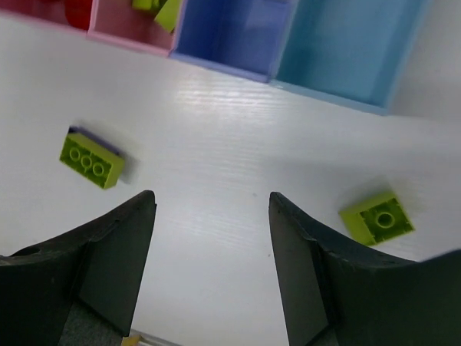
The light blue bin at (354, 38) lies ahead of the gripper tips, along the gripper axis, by 14.7cm.
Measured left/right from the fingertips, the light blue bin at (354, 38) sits 11.1cm right.
